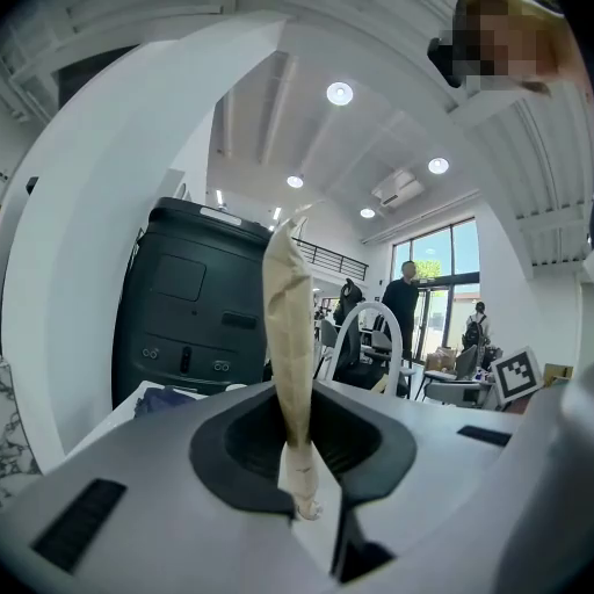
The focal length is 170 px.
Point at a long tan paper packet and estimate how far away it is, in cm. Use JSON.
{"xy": [287, 277], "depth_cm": 7.5}
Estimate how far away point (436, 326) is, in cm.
420.9
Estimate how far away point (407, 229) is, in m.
5.20
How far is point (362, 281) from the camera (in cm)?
685.4
